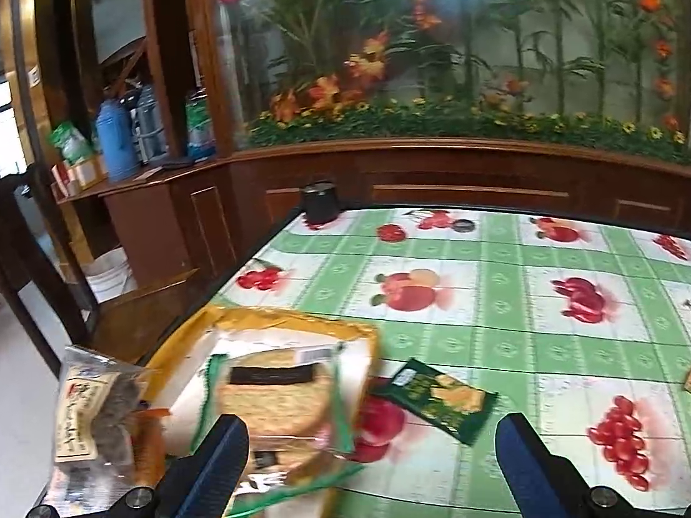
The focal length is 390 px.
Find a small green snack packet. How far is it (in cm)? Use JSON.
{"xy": [442, 398], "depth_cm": 29.4}
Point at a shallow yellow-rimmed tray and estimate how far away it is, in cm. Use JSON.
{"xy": [355, 336], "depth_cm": 33.6}
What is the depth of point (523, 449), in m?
0.092
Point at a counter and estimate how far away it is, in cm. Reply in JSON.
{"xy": [515, 329], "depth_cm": 36.4}
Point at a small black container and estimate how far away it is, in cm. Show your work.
Location: (320, 202)
Edge pixels: (301, 209), (338, 195)
Apparent size = √((338 - 301)² + (209 - 195)²) = 40 px
Actual size ≈ 6.3 cm
Distance = focal length · actual size / apparent size = 390 · 6.3 / 40 = 61.4 cm
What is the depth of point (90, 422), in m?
0.160
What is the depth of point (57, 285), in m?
0.743
